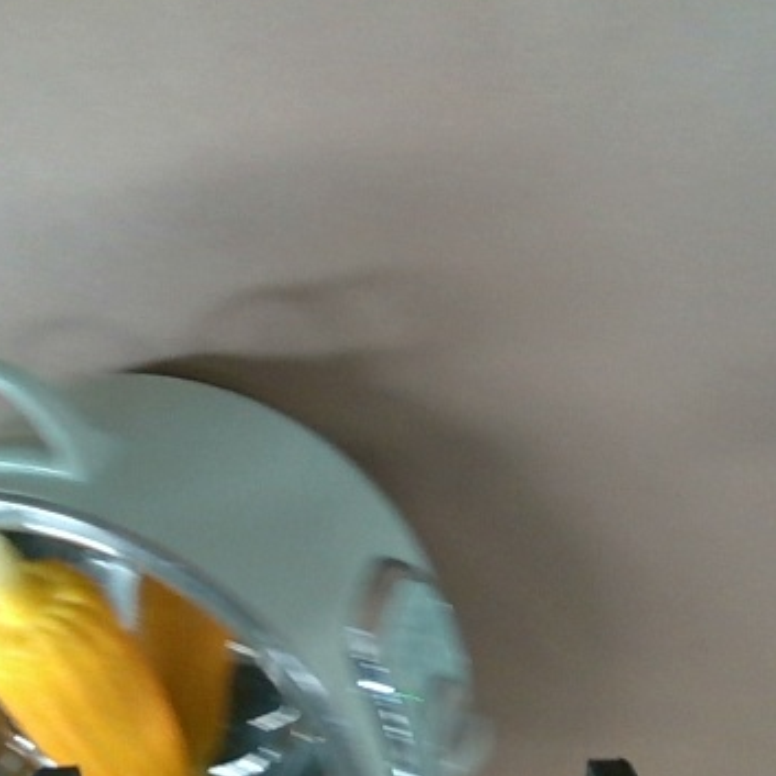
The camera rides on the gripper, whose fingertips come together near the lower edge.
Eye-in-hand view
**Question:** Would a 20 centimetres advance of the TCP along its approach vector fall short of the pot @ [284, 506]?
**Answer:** no

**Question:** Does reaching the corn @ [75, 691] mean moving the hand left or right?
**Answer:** Left!

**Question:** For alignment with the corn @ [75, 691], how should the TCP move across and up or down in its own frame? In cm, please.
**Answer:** Go 10.3 centimetres to the left and 3.9 centimetres down.

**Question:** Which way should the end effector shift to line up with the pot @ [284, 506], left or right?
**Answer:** Looks like left.

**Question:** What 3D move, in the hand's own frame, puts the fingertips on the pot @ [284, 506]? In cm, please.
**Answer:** Using the gripper's own axes, the move from the fingertips to the pot @ [284, 506] is 2.5 centimetres to the left, 3.1 centimetres up and 12.6 centimetres forward.

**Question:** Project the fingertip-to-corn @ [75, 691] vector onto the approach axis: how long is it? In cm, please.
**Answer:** That'd be 13.9 centimetres.

